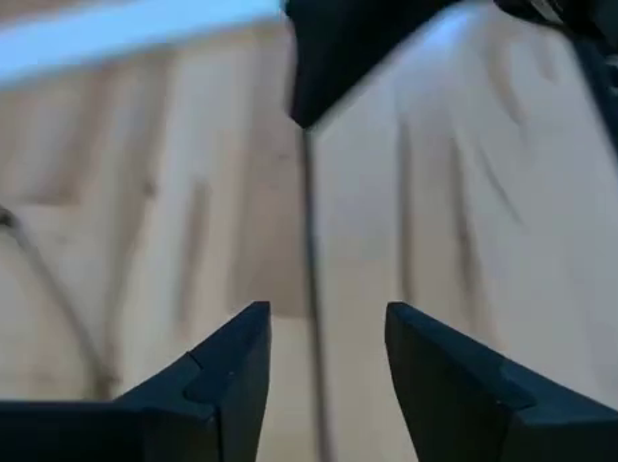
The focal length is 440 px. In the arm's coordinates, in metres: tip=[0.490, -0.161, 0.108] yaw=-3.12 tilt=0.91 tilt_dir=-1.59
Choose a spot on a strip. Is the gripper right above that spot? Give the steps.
Strip: pixel (309, 255)
Going straight down, the gripper lands at: (289, 408)
Offset right in the picture ≈ 0.011 m
Offset up in the picture ≈ 0.079 m
Picture right, in the arm's axes = (cos(yaw), sin(yaw)) = (cos(-3.12), sin(-3.12)) = (-1.000, -0.022)
Picture up, in the arm's axes = (-sin(yaw), cos(yaw)) = (0.022, -1.000)
Move = offset right · picture right + offset up · picture up = 0.011 · (-1.000, -0.022) + 0.079 · (0.022, -1.000) = (-0.009, -0.079) m
Target = tip + move = (0.490, -0.161) + (-0.009, -0.079) = (0.481, -0.240) m
Length of the move = √((-0.009)² + (-0.079)²) = 0.080 m
Lined up (within 0.02 m)? 0.080 ≥ 0.02, so no
